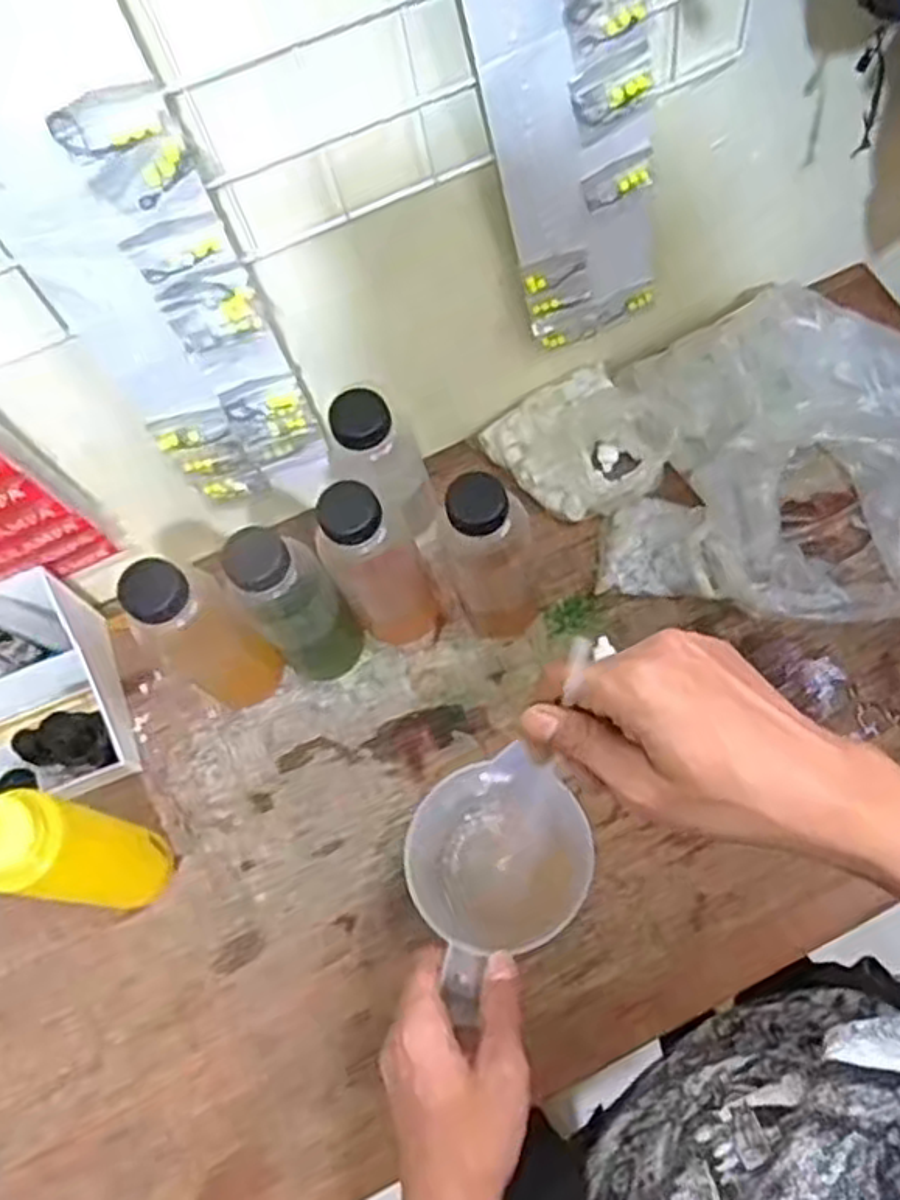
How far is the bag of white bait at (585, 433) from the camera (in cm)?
79.2
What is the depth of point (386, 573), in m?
0.666
